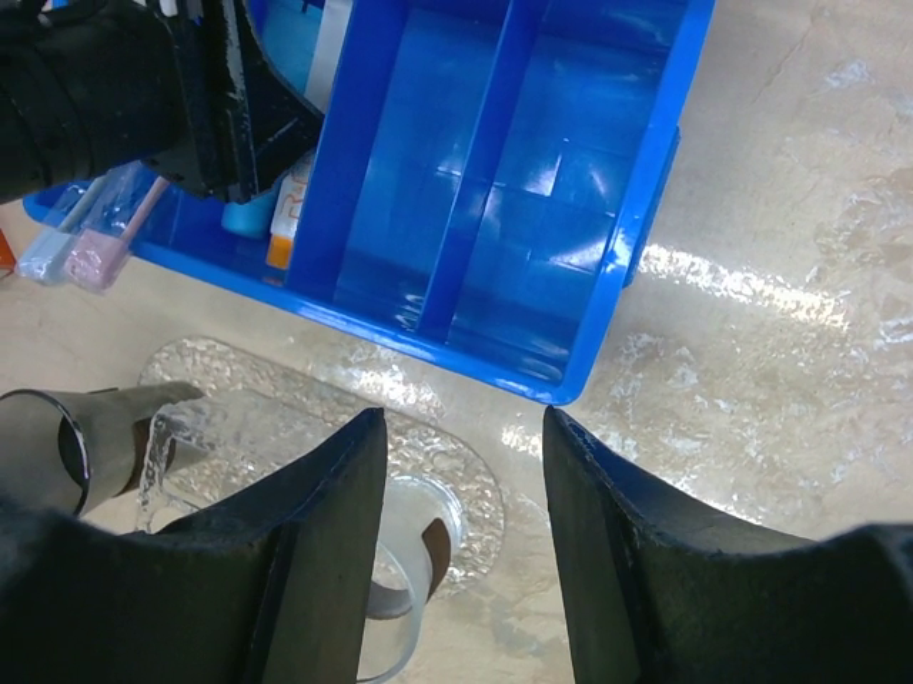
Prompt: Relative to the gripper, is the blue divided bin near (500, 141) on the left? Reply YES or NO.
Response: NO

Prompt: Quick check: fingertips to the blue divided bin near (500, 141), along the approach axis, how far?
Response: Approximately 219 millimeters.

